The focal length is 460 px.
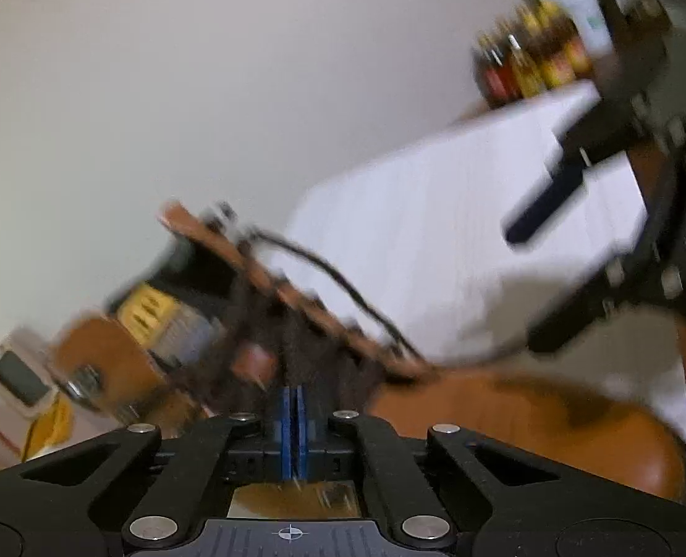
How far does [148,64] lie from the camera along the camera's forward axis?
1358mm

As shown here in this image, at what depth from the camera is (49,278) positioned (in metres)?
1.423

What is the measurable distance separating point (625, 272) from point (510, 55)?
6.794ft

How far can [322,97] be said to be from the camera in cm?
167.1

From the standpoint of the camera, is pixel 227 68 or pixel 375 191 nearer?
pixel 375 191

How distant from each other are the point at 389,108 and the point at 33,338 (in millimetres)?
1664

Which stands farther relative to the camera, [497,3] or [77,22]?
[497,3]

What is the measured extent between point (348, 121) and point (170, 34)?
0.750m

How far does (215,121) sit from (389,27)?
2.668ft

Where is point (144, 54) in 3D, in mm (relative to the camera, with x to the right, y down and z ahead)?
(-650, -767, 1343)

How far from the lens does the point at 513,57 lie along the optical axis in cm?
182.3

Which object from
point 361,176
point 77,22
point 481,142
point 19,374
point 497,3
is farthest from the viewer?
point 497,3

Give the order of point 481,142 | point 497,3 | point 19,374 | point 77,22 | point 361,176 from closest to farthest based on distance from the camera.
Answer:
point 481,142
point 361,176
point 77,22
point 19,374
point 497,3

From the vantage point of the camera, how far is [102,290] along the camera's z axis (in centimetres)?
152.6

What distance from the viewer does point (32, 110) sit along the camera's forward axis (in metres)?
1.227

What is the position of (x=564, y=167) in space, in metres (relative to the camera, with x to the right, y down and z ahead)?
(0.111, -0.054, 0.208)

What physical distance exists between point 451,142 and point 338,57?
134.8 centimetres

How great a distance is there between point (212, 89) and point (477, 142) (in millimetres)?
1288

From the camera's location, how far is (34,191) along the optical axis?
1316 millimetres

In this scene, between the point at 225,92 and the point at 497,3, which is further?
the point at 497,3

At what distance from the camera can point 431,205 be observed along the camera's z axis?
1.416 feet

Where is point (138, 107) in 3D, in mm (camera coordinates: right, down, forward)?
(-678, -588, 1393)

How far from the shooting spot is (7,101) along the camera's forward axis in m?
1.174
